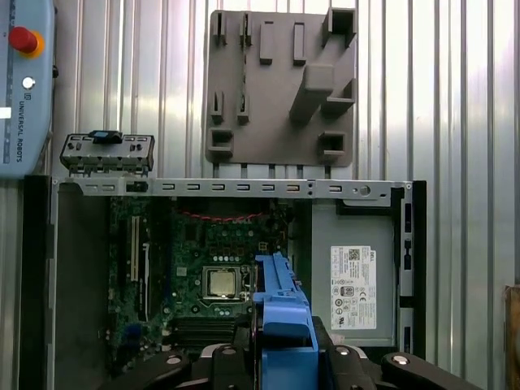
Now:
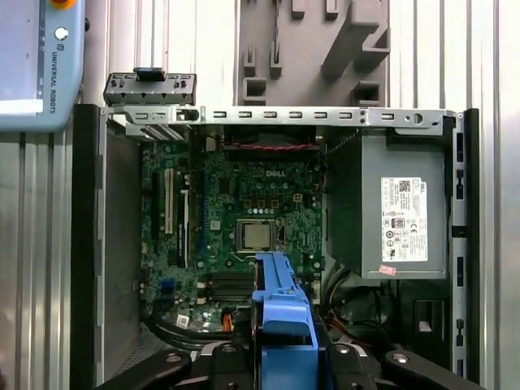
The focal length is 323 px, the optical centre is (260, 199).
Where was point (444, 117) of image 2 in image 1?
[392, 189]
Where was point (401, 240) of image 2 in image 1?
[350, 308]
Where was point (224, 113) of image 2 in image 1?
[173, 185]
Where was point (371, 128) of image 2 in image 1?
[320, 199]
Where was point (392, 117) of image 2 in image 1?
[339, 189]
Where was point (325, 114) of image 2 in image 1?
[273, 186]
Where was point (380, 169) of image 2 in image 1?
[330, 237]
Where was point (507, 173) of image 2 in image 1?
[474, 218]
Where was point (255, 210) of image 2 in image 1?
[220, 258]
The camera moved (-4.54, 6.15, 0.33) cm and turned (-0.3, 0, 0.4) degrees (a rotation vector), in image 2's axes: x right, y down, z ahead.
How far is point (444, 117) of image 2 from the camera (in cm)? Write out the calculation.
Same point in image 1: (392, 189)
Lens distortion: small
With the camera's turn undone = (392, 189) rotated by (0.3, 0, -0.4) degrees = (392, 186)
Disparity in y = 186 − 117 = 69 px
Pixels from centre = 186 − 199 = -13 px
Depth = (focal length × move down − pixels from centre × move ahead) / disparity = (323 × 6.15 − (-13) × 0.33) / 69 = (1986.45 − (-4.29)) / 69 = 1990.74 / 69 = 28.9 cm
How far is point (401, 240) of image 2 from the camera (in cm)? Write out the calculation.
Same point in image 1: (350, 308)
Lens distortion: small
With the camera's turn undone = (350, 308) rotated by (0.3, 0, -0.4) degrees = (351, 305)
Disparity in y = 305 − 240 = 65 px
Pixels from centre = 305 − 199 = 106 px
Depth = (focal length × move down − pixels from centre × move ahead) / disparity = (323 × 6.15 − 106 × 0.33) / 65 = (1986.45 − 34.98) / 65 = 1951.47 / 65 = 30.0 cm
